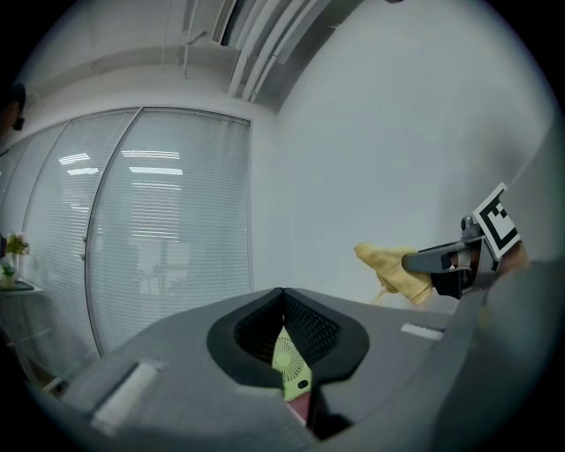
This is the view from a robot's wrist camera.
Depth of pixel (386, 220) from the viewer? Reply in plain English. 383 mm or so.
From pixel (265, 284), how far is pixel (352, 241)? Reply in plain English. Straight line: 560 mm.
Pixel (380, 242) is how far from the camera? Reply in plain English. About 395 mm from the camera.
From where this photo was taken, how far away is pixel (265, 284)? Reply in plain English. Around 769 mm.
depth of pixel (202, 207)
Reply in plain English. Close to 733 mm.
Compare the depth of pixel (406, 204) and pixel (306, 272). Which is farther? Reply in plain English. Pixel (306, 272).
